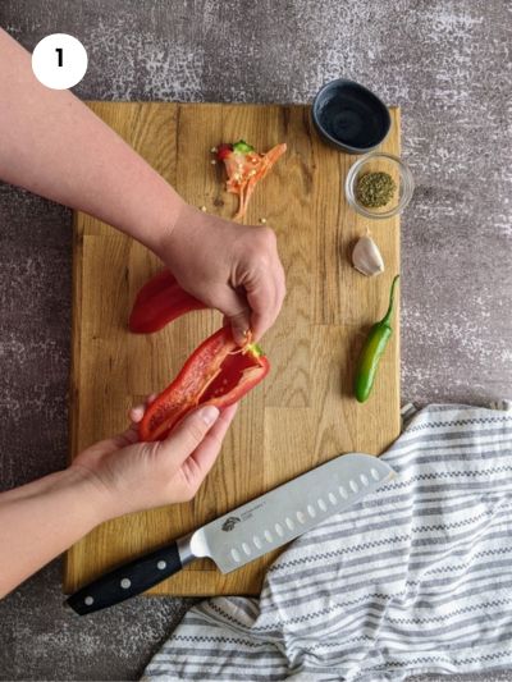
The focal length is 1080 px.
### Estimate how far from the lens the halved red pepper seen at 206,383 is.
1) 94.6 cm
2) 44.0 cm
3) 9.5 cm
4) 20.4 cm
1)

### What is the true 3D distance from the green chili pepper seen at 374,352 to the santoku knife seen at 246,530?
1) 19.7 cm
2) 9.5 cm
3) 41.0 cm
1)

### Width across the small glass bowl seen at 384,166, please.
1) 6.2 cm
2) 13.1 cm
1)

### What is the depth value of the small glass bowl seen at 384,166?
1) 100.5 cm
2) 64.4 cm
1)

